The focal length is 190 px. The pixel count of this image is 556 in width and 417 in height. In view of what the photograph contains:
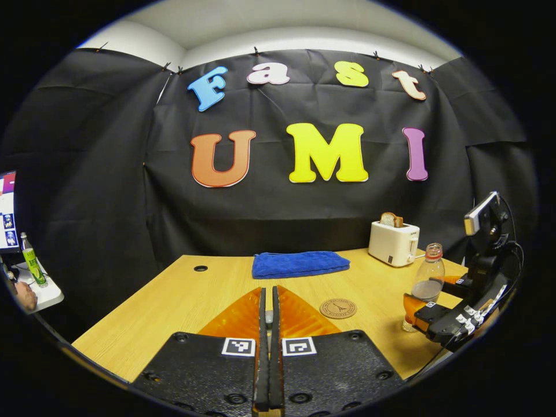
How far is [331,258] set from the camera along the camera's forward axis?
0.610 meters

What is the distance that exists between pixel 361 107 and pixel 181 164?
35.62 inches

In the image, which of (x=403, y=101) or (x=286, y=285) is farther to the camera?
(x=403, y=101)

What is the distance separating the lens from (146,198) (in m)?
0.718

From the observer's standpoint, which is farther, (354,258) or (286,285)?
(354,258)

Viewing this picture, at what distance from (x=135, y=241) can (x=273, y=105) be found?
37.24 inches

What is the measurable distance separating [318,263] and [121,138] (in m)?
1.022

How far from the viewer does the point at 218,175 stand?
736 millimetres

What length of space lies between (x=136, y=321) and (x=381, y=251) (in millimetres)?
787

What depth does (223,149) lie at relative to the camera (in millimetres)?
748

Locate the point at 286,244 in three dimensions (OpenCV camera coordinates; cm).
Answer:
(3.4, 16.4, 72.7)

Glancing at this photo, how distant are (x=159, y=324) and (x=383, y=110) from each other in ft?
3.983

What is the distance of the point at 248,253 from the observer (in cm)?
73.8

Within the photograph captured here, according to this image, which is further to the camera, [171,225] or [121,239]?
[171,225]

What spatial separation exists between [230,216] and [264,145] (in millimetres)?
365

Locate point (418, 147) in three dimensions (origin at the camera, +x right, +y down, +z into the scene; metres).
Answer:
(0.668, -0.328, 0.645)

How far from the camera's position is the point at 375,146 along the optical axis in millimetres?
698

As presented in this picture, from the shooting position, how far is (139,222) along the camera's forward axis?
67.2 centimetres

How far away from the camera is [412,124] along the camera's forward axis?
2.148ft

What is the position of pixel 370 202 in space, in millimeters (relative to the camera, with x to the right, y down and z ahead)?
(387, -27, 703)

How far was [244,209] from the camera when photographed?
71.9 centimetres
